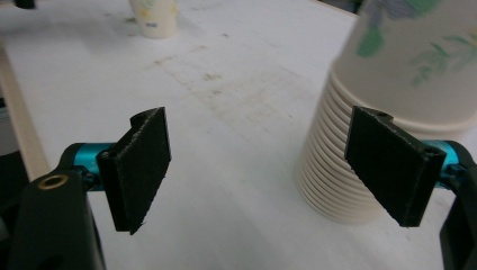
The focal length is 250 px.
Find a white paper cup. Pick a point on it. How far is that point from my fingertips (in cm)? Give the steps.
Where the fingertips would meet: at (257, 148), depth ≈ 11.2 cm
White paper cup: at (154, 11), depth ≈ 32.6 cm
Ahead = object depth − fingertip depth = 32.6 − 11.2 = 21.4 cm
Right of the fingertips ≈ -12.1 cm
Down from the fingertips ≈ -17.1 cm
Distance = √(ahead² + right² + down²) = √(21.4² + (-12.1)² + (-17.1)²) = 29.9 cm
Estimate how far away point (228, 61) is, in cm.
31.5
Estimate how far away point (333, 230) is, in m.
0.166
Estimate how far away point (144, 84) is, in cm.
27.2
